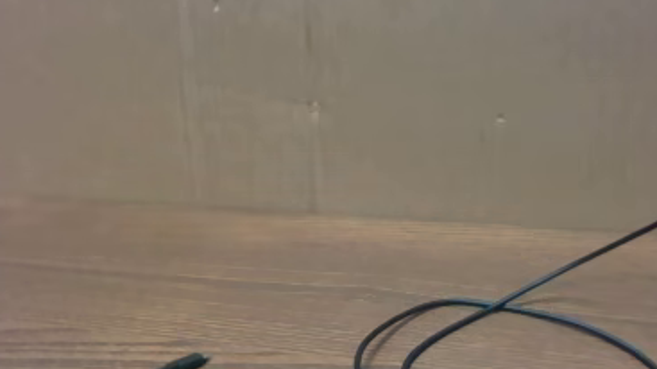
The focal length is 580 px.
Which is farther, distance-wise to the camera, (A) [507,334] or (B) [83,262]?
(B) [83,262]

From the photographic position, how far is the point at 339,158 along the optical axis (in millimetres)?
639

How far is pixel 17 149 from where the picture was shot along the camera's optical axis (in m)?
0.734

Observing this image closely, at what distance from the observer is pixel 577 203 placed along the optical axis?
0.594 m

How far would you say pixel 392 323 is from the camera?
45.0cm

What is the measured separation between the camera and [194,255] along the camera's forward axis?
0.576 meters

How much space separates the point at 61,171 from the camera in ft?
2.389

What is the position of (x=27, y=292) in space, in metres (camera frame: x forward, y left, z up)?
(0.519, 0.269, -0.097)

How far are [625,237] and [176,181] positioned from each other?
0.499 m

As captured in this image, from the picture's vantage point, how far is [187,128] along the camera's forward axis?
0.671 m

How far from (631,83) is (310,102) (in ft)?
1.036

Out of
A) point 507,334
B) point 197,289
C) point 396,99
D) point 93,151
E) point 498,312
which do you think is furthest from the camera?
point 93,151

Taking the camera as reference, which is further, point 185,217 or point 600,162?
point 185,217

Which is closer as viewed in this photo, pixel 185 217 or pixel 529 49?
pixel 529 49

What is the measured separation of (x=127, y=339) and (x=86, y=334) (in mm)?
36

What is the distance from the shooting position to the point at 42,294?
0.514 meters

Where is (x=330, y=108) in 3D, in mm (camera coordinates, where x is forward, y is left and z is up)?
(625, -2, 79)

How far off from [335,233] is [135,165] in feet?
0.867

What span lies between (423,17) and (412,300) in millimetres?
276

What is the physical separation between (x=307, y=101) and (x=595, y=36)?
0.288 metres

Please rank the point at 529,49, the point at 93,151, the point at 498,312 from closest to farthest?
the point at 498,312, the point at 529,49, the point at 93,151

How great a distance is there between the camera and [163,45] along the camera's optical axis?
647mm

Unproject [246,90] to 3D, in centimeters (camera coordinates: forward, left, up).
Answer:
(64.2, 8.8, 10.0)
